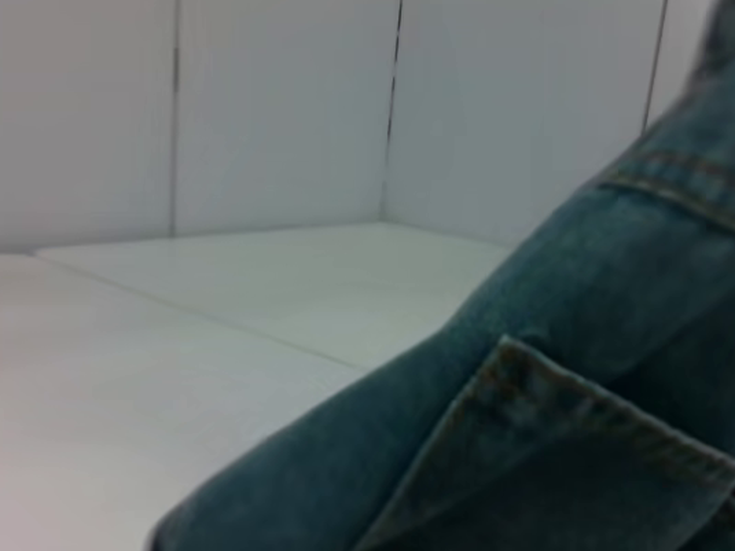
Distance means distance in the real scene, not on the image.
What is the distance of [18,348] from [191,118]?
0.482 meters

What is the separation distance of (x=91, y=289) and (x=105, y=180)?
0.219 metres

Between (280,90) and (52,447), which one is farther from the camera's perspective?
(280,90)

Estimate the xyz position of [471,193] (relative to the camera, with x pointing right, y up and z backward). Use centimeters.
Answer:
(15.0, 11.8, -119.7)

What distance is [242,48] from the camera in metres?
1.005

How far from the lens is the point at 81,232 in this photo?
88.7 cm

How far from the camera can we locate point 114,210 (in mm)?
912

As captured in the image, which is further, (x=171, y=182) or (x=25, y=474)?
(x=171, y=182)

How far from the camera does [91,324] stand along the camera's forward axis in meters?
0.614

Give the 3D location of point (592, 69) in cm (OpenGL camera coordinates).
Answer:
(28.6, 26.1, -106.9)

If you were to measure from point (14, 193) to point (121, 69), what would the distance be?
0.569ft

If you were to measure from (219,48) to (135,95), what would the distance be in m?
0.127

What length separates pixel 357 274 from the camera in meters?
0.902

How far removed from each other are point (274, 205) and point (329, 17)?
0.257 metres

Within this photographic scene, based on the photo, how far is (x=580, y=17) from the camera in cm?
107.0

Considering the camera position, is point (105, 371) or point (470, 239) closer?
point (105, 371)

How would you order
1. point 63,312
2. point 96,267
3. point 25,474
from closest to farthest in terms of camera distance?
point 25,474 → point 63,312 → point 96,267

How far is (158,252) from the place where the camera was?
2.959ft

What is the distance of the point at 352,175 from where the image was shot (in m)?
1.215

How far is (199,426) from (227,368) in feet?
0.331

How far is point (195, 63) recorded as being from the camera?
3.141ft

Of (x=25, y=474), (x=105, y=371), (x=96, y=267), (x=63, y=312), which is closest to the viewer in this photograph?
(x=25, y=474)

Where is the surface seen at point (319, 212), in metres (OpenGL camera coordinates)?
(-0.068, 0.090, -1.176)
